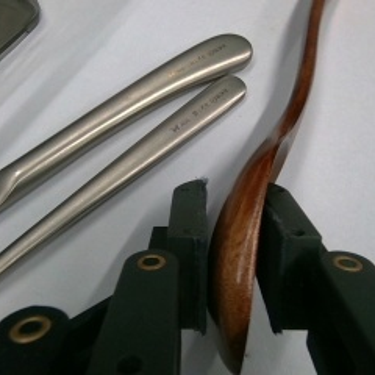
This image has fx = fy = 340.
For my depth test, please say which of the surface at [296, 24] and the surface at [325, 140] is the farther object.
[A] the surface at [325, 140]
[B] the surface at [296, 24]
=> B
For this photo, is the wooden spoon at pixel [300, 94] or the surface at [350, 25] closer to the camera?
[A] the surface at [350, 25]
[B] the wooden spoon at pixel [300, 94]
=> B
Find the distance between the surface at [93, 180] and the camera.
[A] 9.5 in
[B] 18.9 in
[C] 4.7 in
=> C
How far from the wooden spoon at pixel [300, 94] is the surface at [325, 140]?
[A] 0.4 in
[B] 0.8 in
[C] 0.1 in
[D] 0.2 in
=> B
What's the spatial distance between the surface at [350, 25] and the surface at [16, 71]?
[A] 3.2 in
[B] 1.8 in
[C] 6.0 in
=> C
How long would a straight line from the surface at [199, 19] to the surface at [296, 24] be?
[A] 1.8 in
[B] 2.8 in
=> A
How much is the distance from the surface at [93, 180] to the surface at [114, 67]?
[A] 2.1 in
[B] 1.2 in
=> A
